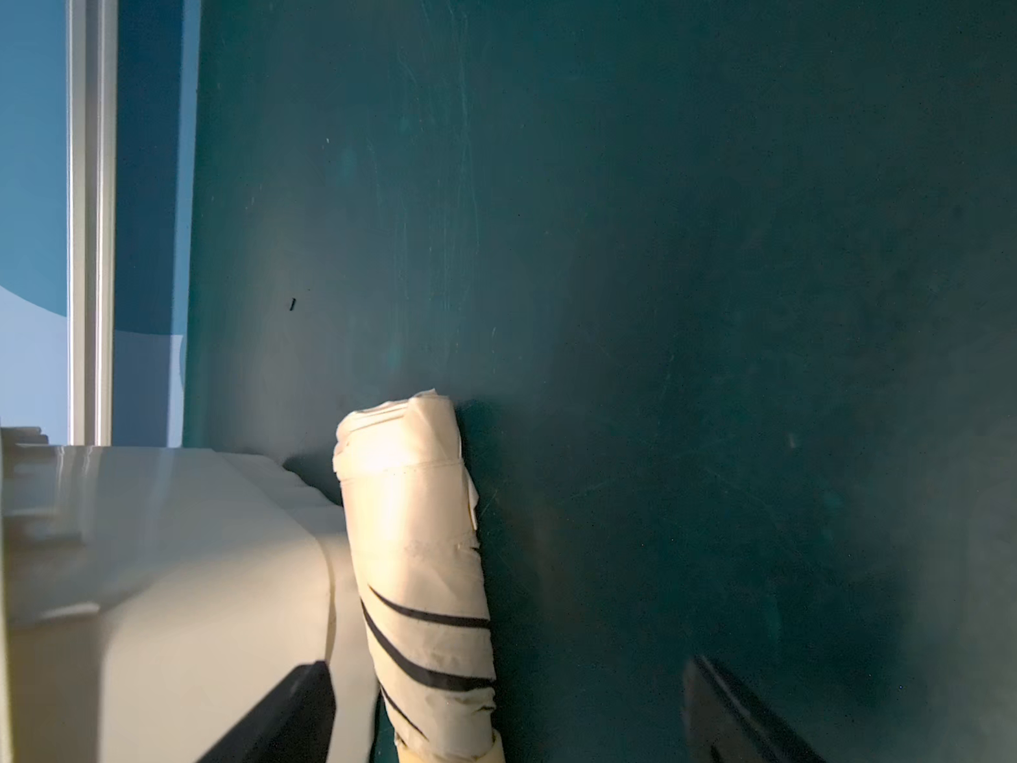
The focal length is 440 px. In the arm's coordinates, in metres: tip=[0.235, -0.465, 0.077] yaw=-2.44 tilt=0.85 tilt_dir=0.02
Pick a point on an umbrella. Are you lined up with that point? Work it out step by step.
Umbrella: pixel (422, 574)
Where the gripper would land if lowered vertically: (628, 589)
Offset right in the image ~ -0.063 m
Offset up in the image ~ 0.000 m
Image right, in the arm's axes = (cos(yaw), sin(yaw)) = (cos(-2.44), sin(-2.44)) = (-0.764, -0.645)
Image up, in the arm's axes = (-sin(yaw), cos(yaw)) = (0.645, -0.764)
Move = offset right * image right + offset up * image up = -0.063 * (-0.764, -0.645) + 0.000 * (0.645, -0.764) = (0.048, 0.041) m
New position = tip + move = (0.235, -0.465) + (0.048, 0.041) = (0.283, -0.424) m
Distance to move = sqrt(0.048**2 + 0.041**2) = 0.063 m
Lined up (within 0.02 m)? 0.063 >= 0.02, so no
